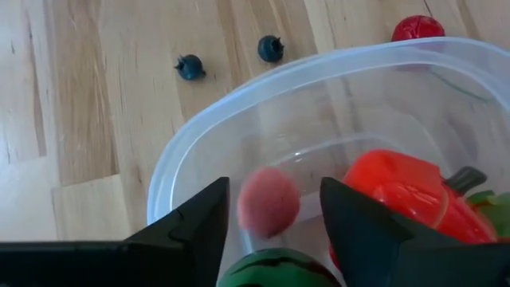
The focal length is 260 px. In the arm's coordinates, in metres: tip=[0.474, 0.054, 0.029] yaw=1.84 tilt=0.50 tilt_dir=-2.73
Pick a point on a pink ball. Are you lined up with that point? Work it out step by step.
Pink ball: at (268, 202)
Going straight down, the gripper lands at: (280, 189)
Error right in the image ~ -0.007 m
Error up in the image ~ -0.005 m
Image right, in the arm's axes = (cos(yaw), sin(yaw)) = (cos(1.84), sin(1.84)) = (-0.266, 0.964)
Image up, in the arm's axes = (-sin(yaw), cos(yaw)) = (-0.964, -0.266)
Move = error right * image right + error up * image up = -0.007 * (-0.266, 0.964) + (-0.005) * (-0.964, -0.266) = (0.007, -0.005) m
Goal = tip + move = (0.474, 0.054) + (0.007, -0.005) = (0.481, 0.049) m
Length of the move = sqrt(0.007**2 + (-0.005)**2) = 0.009 m
Lined up (within 0.02 m)? 0.009 < 0.02, so yes
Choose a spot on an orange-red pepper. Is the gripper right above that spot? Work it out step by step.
Orange-red pepper: at (406, 191)
Going straight down, the gripper lands at: (280, 189)
Error right in the image ~ 0.041 m
Error up in the image ~ 0.000 m
Image right, in the arm's axes = (cos(yaw), sin(yaw)) = (cos(1.84), sin(1.84)) = (-0.266, 0.964)
Image up, in the arm's axes = (-sin(yaw), cos(yaw)) = (-0.964, -0.266)
Move = error right * image right + error up * image up = 0.041 * (-0.266, 0.964) + 0.000 * (-0.964, -0.266) = (-0.011, 0.040) m
Goal = tip + move = (0.474, 0.054) + (-0.011, 0.040) = (0.463, 0.094) m
Length of the move = sqrt((-0.011)**2 + 0.040**2) = 0.041 m
Lined up (within 0.02 m)? 0.041 >= 0.02, so no
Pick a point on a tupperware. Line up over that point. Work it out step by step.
Tupperware: at (238, 127)
Going straight down, the gripper lands at: (280, 189)
Error right in the image ~ -0.022 m
Error up in the image ~ 0.035 m
Image right, in the arm's axes = (cos(yaw), sin(yaw)) = (cos(1.84), sin(1.84)) = (-0.266, 0.964)
Image up, in the arm's axes = (-sin(yaw), cos(yaw)) = (-0.964, -0.266)
Move = error right * image right + error up * image up = -0.022 * (-0.266, 0.964) + 0.035 * (-0.964, -0.266) = (-0.028, -0.031) m
Goal = tip + move = (0.474, 0.054) + (-0.028, -0.031) = (0.446, 0.023) m
Length of the move = sqrt((-0.028)**2 + (-0.031)**2) = 0.042 m
Lined up before the move (within 0.02 m)? 0.042 >= 0.02, so no
